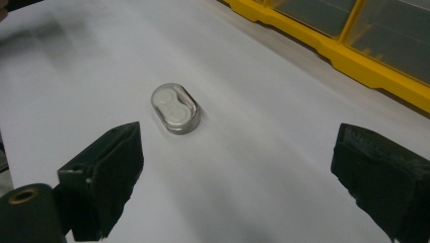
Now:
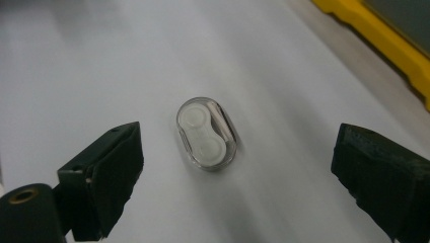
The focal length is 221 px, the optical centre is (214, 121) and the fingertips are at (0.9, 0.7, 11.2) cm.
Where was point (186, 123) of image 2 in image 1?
[158, 101]
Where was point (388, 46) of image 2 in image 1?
[297, 31]
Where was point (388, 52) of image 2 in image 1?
[299, 36]
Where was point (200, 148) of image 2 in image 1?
[171, 115]
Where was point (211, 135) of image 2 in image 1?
[178, 105]
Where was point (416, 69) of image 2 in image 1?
[317, 42]
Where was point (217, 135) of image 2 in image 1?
[183, 105]
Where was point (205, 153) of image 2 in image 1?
[175, 117]
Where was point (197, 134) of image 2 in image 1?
[168, 106]
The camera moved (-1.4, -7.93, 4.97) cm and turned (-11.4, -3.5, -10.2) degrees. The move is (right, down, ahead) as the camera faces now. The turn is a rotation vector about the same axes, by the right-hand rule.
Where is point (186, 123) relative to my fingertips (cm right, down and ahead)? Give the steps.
In image 1: (158, 101)
Lens distortion: small
Corrected for the turn = (158, 101) rotated by (11.4, 3.5, 10.2) degrees = (179, 47)
Disparity in y = 47 - 123 = -76 px
Pixels from centre = 47 - 121 = -74 px
Depth = (focal length * move down - pixels from centre * move ahead) / disparity = (221 * (-7.93) - (-74) * 4.97) / (-76) = (-1752.53 - (-367.78)) / (-76) = -1384.75 / (-76) = 18.2 cm
Right of the camera = (x - centre x) * depth / focal length = (186 - 214) * 18.2 / 221 = -2.3 cm
Down from the camera = (y - centre y) * depth / focal length = (123 - 121) * 18.2 / 221 = 0.2 cm
From the fingertips = (right, down, depth) - fingertips = (-2.3, 0.2, 18.2) - (0.9, 0.7, 11.2) = (-3.2, -0.5, 7.0) cm
Would closing now pinch that exact spot? no
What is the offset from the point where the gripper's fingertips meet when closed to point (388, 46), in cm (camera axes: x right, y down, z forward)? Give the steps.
In image 1: (297, 31)
Lens distortion: small
Corrected for the turn = (297, 31) rotated by (11.4, 3.5, 10.2) degrees = (344, -8)
Disparity in y = -8 - 46 = -54 px
Pixels from centre = -8 - 121 = -129 px
Depth = (focal length * move down - pixels from centre * move ahead) / disparity = (221 * (-7.93) - (-129) * 4.97) / (-54) = (-1752.53 - (-641.13)) / (-54) = -1111.4 / (-54) = 20.6 cm
Right of the camera ~ 16.4 cm
Down from the camera ~ -7.1 cm
From the fingertips = (right, down, depth) - fingertips = (16.4, -7.1, 20.6) - (0.9, 0.7, 11.2) = (15.5, -7.8, 9.4) cm
Would closing now pinch that exact spot? no
